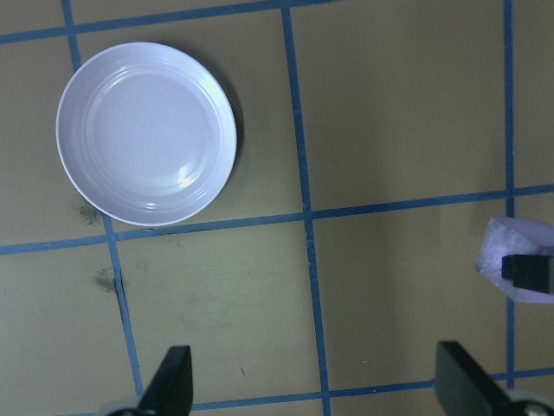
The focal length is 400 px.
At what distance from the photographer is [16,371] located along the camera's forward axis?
20.60 inches

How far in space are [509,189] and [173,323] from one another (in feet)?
1.455

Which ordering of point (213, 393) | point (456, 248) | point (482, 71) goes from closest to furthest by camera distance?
point (482, 71)
point (456, 248)
point (213, 393)

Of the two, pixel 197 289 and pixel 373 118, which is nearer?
pixel 373 118

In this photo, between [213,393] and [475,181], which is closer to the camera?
[475,181]

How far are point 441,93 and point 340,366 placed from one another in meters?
0.357

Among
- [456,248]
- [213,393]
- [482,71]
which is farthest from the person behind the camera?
[213,393]

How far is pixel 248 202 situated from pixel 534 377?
1.430 ft

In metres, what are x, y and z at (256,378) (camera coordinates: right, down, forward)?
(-0.033, 0.225, 0.522)

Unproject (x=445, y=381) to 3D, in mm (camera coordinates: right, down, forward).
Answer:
(56, 60, 136)

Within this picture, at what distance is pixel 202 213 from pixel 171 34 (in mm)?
206

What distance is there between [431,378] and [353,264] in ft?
0.615

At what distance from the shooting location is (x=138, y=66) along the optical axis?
1.456ft

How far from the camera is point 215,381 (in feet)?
1.716

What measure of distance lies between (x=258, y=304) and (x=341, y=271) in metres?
0.112

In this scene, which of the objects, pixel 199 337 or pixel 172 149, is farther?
pixel 199 337

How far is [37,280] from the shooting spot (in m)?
0.501

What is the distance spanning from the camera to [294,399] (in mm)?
526

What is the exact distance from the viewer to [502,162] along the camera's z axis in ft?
1.540

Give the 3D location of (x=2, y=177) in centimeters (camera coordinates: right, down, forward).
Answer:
(-33.5, -3.4, 47.7)

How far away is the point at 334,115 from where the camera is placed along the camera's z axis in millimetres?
462

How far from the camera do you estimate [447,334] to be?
1.670 ft

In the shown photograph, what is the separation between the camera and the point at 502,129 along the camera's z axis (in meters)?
0.462
